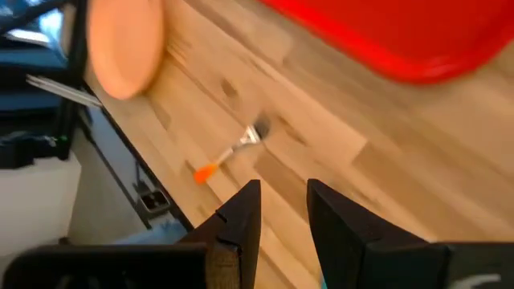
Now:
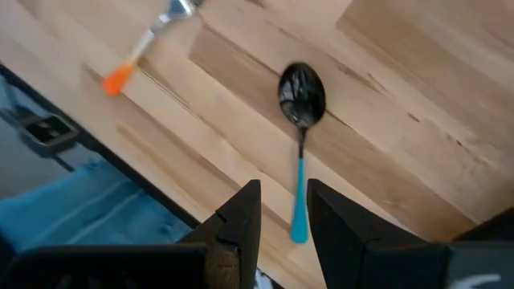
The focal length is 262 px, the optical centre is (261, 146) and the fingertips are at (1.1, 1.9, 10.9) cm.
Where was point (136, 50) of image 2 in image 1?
[220, 158]
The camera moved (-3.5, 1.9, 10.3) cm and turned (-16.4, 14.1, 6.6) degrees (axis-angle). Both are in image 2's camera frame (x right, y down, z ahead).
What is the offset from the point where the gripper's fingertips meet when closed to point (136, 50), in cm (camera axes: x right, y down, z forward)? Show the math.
In image 1: (220, 158)
Lens distortion: small
Without the rotation = (220, 158) rotated by (16.4, -14.1, -6.6) degrees = (145, 89)
Disparity in y = 89 - 50 = 39 px
Pixels from centre = 89 - 146 = -57 px
Depth = (focal length · move down - pixels from centre · move ahead) / disparity = (262 · 1.9 - (-57) · 10.3) / 39 = (497.8 - (-587.1)) / 39 = 1084.9 / 39 = 27.8 cm
Right of the camera ≈ -13.4 cm
Down from the camera ≈ -10.2 cm
Offset = (right, down, depth) - fingertips = (-13.4, -10.2, 27.8) - (1.1, 1.9, 10.9) = (-14.5, -12.1, 16.9) cm
Between the fingers? no
